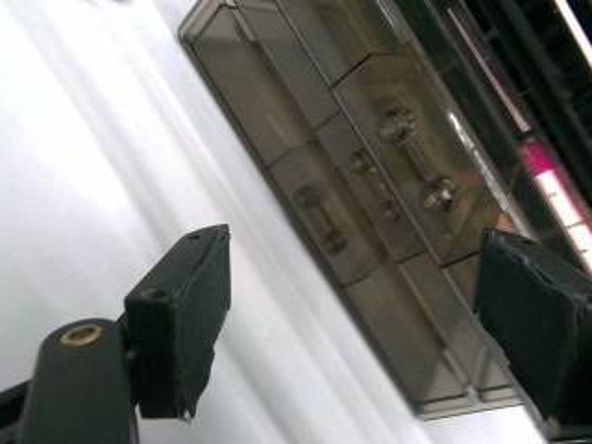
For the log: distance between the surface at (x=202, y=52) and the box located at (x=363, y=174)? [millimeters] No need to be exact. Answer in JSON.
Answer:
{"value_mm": 101}
